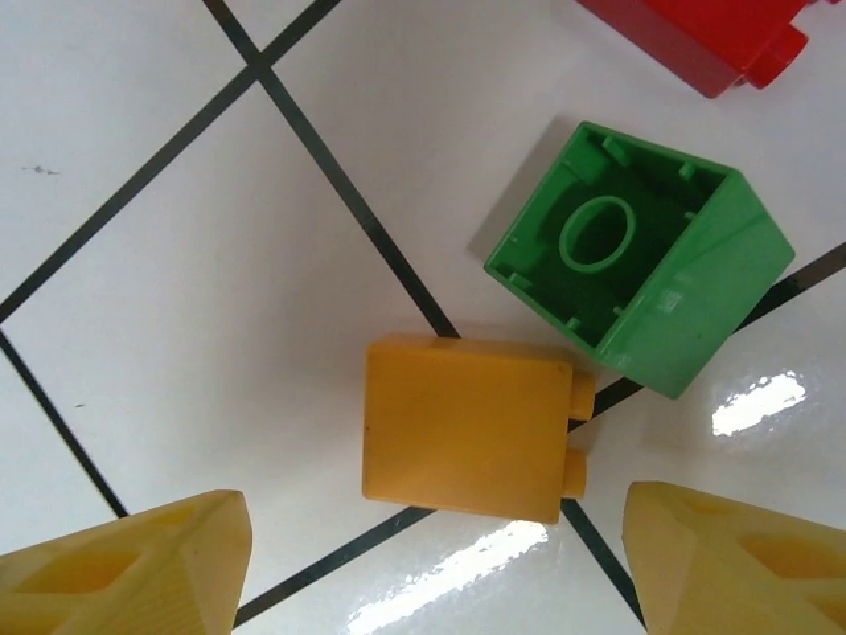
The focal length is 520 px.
Prompt: Sweeping your gaze down the frame from its upper edge, which would you notice first, the orange brick at column 461, row 431 or the red brick at column 694, row 40?
Response: the red brick

Prompt: Imagine a barrier running down the left edge of the frame. Which would be nearer to it sideways, the orange brick at column 461, row 431 or the red brick at column 694, row 40?
Response: the orange brick

Prompt: In the camera image, if the gripper moves a little to the right, is it moving away from or toward the red brick at column 694, row 40?
Response: toward

Prompt: Scrolling through this picture from its lower end, which of the orange brick at column 461, row 431 or the red brick at column 694, row 40 do you come across first?
Response: the orange brick

